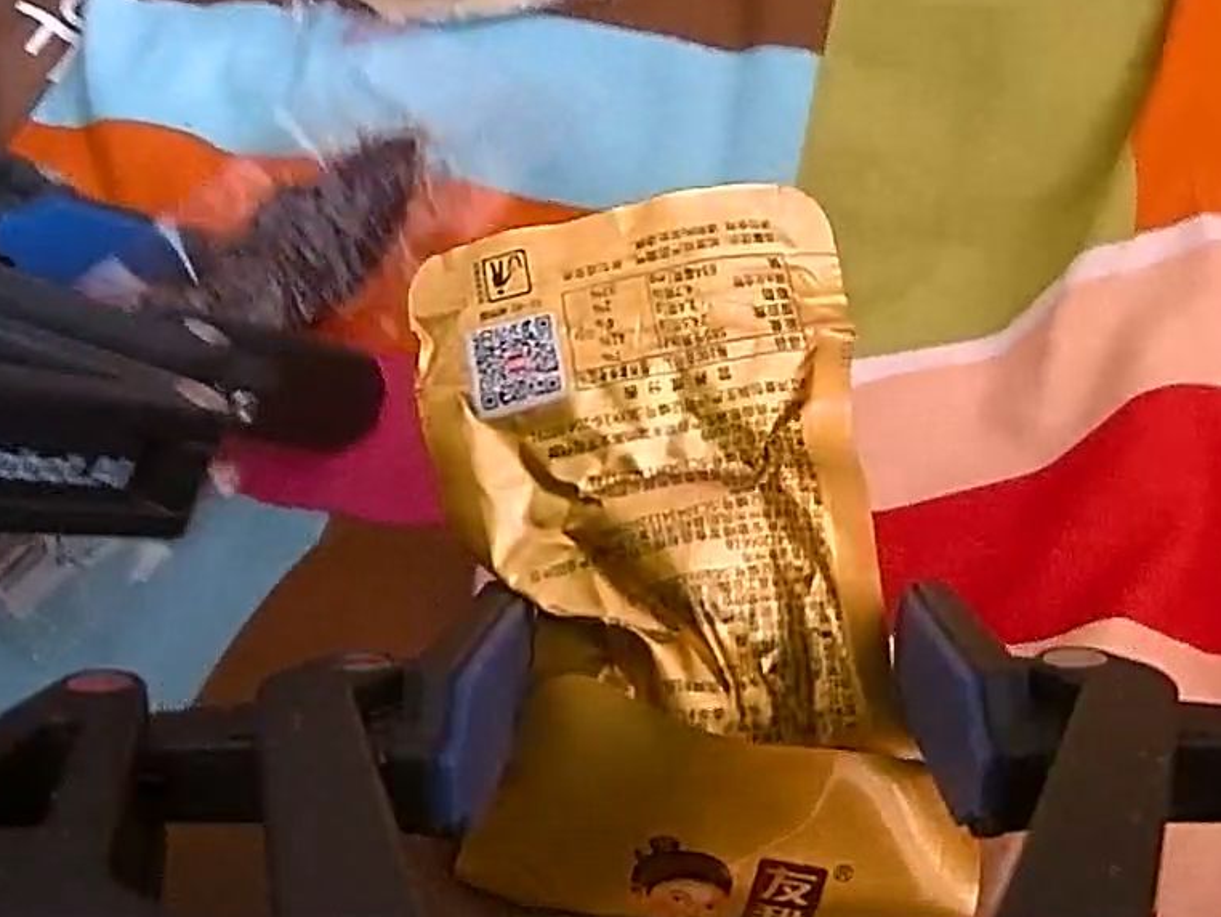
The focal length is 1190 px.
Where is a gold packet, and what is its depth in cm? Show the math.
Pixel: (635, 387)
Edges: (448, 513), (855, 462)
Size in pixels = sqrt((855 - 448)^2 + (513 - 462)^2) = 410 px
Actual size: about 5.0 cm
Depth = focal length * actual size / size in pixels = 1190 * 5.0 / 410 = 14.5 cm
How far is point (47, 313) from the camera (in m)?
0.129
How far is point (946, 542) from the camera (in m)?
0.190
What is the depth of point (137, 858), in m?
0.068
